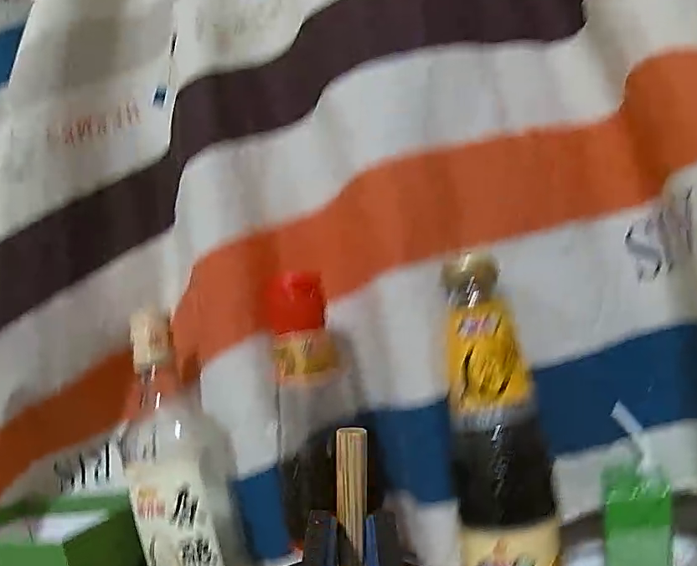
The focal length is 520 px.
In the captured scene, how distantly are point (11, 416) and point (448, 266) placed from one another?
34.5cm

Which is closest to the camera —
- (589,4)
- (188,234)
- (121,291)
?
(589,4)

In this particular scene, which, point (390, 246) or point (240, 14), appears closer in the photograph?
point (390, 246)

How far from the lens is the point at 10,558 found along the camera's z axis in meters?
0.238

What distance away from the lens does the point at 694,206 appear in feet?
0.701

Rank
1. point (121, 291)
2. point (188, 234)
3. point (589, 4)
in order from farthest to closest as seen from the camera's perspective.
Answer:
point (121, 291) > point (188, 234) > point (589, 4)

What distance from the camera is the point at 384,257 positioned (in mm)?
301

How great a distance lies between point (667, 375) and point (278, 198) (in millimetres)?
281

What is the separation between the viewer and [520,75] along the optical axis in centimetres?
30.6

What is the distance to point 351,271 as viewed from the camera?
12.76 inches

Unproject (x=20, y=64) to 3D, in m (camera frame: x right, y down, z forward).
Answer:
(-0.261, -0.196, 0.333)

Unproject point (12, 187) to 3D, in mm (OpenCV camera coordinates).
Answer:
(-248, -85, 323)

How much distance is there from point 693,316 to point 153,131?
1.353ft

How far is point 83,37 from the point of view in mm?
360

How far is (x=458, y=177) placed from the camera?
0.978 feet

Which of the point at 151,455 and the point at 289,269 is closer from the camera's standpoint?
the point at 151,455

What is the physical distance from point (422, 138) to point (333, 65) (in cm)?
7.9

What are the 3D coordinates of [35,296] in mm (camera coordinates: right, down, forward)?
(-235, -1, 338)

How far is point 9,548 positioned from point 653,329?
1.420ft

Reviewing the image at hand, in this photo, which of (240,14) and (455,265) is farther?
(240,14)

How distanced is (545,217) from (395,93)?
117 millimetres

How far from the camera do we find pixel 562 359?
0.960 feet

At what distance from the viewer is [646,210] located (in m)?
0.288
